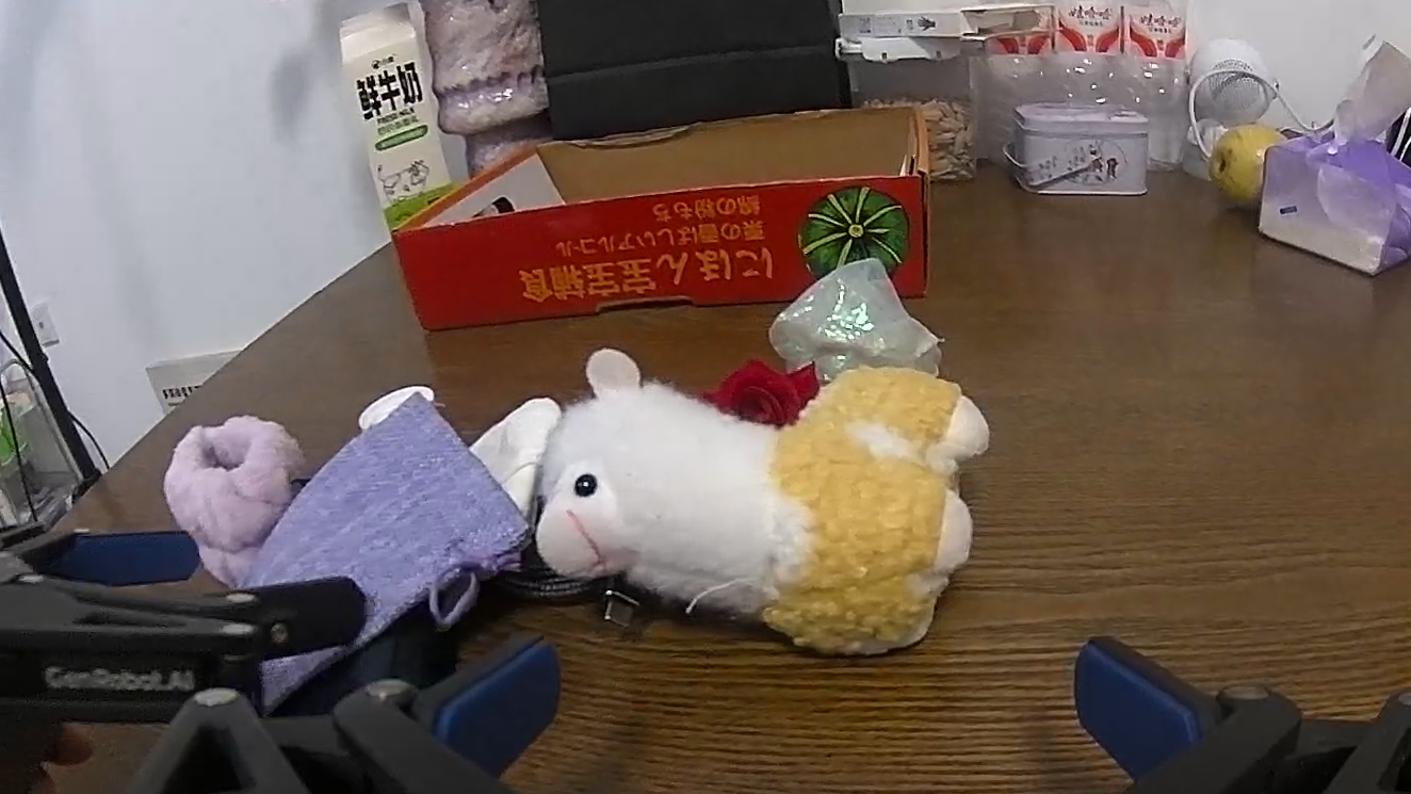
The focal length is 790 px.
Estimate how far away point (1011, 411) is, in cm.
32.7
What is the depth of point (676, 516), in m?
0.197
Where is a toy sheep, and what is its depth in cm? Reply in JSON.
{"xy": [826, 530], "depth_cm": 19.3}
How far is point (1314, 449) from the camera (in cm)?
28.4
